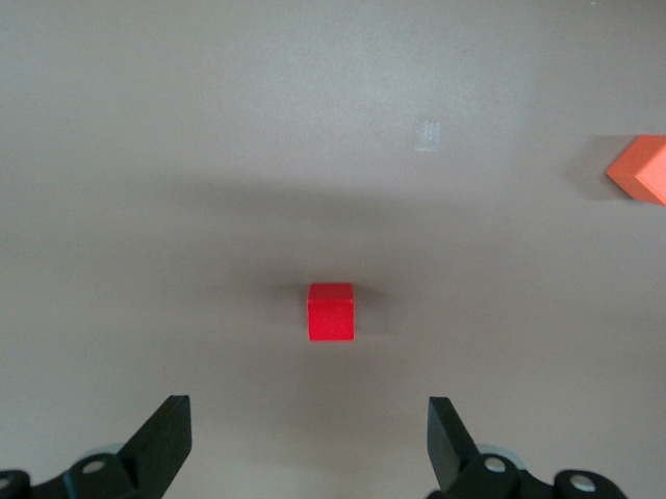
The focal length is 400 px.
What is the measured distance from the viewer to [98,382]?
0.51 metres

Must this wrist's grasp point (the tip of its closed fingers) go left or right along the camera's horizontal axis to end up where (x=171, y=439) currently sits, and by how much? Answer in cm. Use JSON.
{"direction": "left", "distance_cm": 4.4}

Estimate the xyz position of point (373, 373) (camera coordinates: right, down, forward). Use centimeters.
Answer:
(4.6, 15.0, 50.3)

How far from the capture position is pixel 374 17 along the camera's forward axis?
0.39m

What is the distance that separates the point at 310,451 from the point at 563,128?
49.5 cm

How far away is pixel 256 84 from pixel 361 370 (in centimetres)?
35.0

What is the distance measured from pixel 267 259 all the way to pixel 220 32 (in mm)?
237

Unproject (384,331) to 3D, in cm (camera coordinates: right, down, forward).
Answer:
(5.8, 9.3, 48.6)

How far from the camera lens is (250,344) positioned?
0.49 meters

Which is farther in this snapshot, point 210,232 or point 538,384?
point 538,384

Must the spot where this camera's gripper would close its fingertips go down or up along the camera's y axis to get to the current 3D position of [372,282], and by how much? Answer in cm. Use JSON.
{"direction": "up", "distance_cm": 3.0}

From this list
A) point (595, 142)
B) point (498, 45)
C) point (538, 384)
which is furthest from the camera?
point (538, 384)

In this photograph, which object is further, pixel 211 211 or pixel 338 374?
pixel 338 374

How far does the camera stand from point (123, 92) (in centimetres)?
41.0

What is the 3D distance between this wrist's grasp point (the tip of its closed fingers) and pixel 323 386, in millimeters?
360

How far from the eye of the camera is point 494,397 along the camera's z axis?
1.678ft

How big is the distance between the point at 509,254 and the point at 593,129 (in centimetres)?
15.4

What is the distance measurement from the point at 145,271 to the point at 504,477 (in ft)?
1.49

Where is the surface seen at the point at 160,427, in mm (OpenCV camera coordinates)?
(-55, 54, 125)

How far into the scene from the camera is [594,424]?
52.2cm

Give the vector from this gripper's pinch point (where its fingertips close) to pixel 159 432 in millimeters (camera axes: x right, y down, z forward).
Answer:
(-44, -7, -41)

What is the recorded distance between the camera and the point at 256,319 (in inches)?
19.04

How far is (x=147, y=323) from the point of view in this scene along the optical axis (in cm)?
48.6

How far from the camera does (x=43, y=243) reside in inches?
18.05

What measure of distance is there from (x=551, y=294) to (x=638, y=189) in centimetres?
14.1

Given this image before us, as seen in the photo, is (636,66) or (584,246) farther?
(584,246)

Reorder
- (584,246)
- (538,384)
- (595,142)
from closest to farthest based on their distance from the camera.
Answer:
(595,142) < (584,246) < (538,384)
